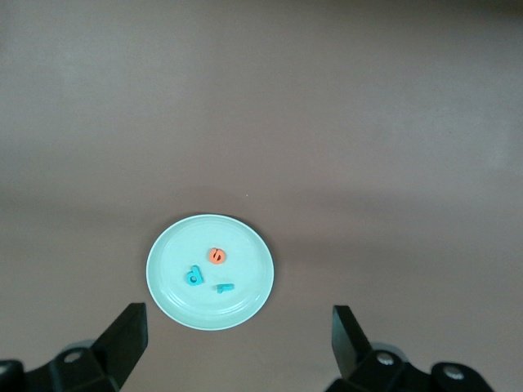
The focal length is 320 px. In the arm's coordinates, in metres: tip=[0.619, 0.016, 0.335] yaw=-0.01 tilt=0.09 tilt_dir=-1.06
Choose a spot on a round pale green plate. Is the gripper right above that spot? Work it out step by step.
Round pale green plate: pixel (182, 248)
Where the gripper would land: (244, 194)
Offset right in the picture ≈ -0.100 m
Offset up in the picture ≈ -0.086 m
Picture right, in the arm's axes = (cos(yaw), sin(yaw)) = (cos(-0.01), sin(-0.01)) = (1.000, -0.010)
Picture up, in the arm's axes = (-sin(yaw), cos(yaw)) = (0.010, 1.000)
Move = offset right × picture right + offset up × picture up = -0.100 × (1.000, -0.010) + (-0.086) × (0.010, 1.000) = (-0.101, -0.085) m
New position = tip + move = (0.619, 0.016) + (-0.101, -0.085) = (0.518, -0.069) m
Distance to move = √((-0.101)² + (-0.085)²) = 0.132 m
Lined up (within 0.02 m)? 0.132 ≥ 0.02, so no
